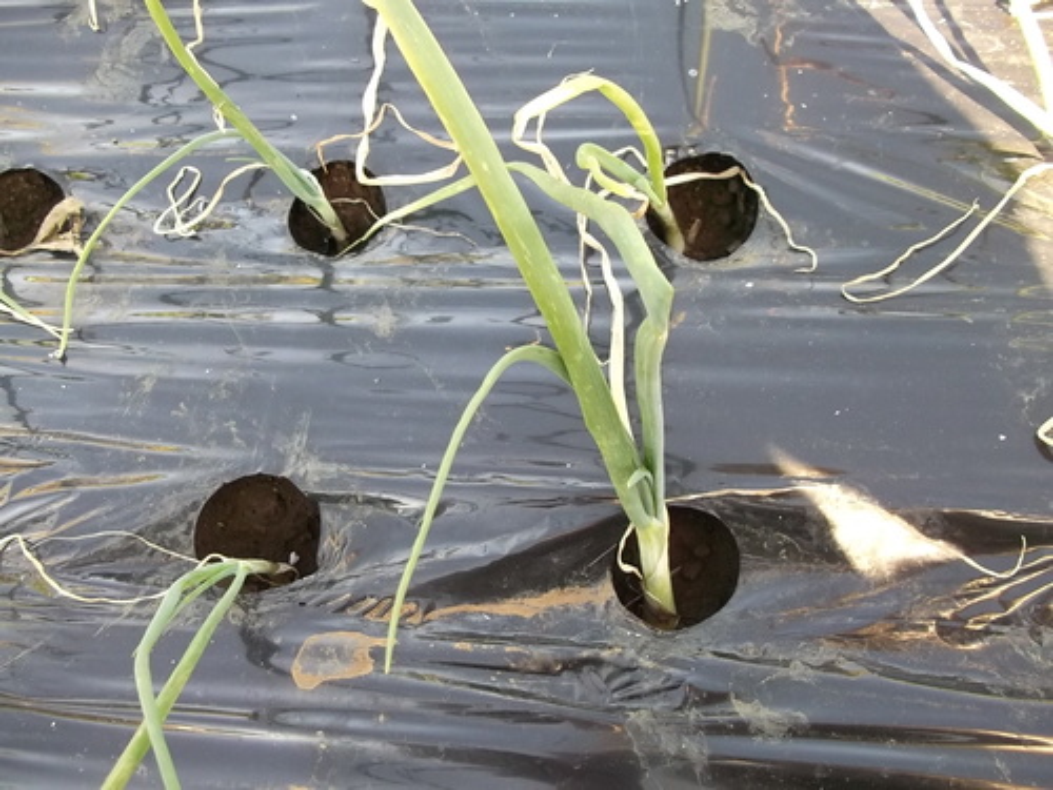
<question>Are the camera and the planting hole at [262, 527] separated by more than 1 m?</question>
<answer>No.</answer>
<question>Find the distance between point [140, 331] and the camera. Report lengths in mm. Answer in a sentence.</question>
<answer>From the lens, point [140, 331] is about 602 mm away.</answer>
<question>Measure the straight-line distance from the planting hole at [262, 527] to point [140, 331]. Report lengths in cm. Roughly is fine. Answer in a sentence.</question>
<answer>The distance of the planting hole at [262, 527] from point [140, 331] is about 9 cm.</answer>
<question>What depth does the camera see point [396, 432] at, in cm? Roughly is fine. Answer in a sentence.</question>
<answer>From the lens, point [396, 432] is about 58 cm away.</answer>
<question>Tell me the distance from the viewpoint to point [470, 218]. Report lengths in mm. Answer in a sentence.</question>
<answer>The estimated depth of point [470, 218] from the camera is 606 mm.</answer>
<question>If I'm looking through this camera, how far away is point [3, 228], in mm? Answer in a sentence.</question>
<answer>In camera coordinates, point [3, 228] has a depth of 643 mm.</answer>
